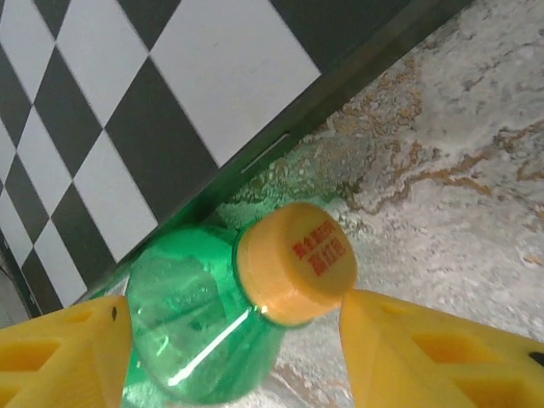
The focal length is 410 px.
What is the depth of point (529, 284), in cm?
10.4
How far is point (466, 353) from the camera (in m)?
0.069
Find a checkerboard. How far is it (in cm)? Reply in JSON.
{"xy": [131, 41], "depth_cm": 12.2}
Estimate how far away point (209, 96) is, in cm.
10.6
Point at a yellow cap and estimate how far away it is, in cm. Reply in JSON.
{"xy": [295, 257], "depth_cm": 10.0}
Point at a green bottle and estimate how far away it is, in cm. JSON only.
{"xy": [216, 296], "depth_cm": 11.7}
